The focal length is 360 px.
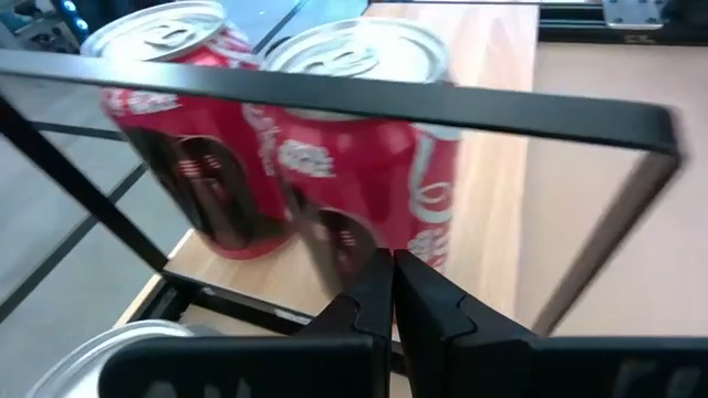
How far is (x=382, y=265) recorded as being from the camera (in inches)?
3.58

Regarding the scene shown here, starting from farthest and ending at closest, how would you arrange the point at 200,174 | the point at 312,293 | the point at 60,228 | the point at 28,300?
the point at 60,228
the point at 28,300
the point at 312,293
the point at 200,174

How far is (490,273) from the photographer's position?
0.606ft

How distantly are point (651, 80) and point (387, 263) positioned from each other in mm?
401

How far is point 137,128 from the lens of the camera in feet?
0.445

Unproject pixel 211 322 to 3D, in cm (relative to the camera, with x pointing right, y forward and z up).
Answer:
(-9.8, 23.9, -8.0)

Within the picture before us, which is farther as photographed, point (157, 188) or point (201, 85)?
point (157, 188)

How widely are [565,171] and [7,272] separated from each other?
2007mm

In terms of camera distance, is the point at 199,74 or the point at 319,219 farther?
the point at 319,219

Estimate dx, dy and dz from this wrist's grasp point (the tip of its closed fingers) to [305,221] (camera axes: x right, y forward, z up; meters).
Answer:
(-0.027, 0.007, 0.013)

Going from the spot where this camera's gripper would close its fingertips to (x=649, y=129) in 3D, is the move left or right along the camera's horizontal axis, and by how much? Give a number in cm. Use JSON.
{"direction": "right", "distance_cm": 3.4}

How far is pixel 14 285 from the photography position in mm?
1399

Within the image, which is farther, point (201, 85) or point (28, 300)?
point (28, 300)

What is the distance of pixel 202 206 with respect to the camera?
16.8 centimetres

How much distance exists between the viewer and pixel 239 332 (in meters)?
0.231

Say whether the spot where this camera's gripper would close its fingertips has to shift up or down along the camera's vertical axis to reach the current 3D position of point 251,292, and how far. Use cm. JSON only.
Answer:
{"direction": "down", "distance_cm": 3.0}

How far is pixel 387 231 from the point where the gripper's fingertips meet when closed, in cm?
1.0

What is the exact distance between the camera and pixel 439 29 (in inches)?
14.76

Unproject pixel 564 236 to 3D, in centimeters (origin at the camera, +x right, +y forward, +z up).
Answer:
(14.3, 24.5, -2.3)

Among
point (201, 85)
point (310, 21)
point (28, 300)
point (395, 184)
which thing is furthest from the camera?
point (310, 21)

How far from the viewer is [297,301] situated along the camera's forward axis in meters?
0.189

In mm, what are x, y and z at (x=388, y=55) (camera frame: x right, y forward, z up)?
(9, 102, 42)

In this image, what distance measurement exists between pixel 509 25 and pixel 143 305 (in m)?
0.408

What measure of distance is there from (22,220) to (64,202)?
18.4cm

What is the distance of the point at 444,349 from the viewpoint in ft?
0.197

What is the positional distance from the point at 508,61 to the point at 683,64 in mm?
195

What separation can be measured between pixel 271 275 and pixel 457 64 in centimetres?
25.0
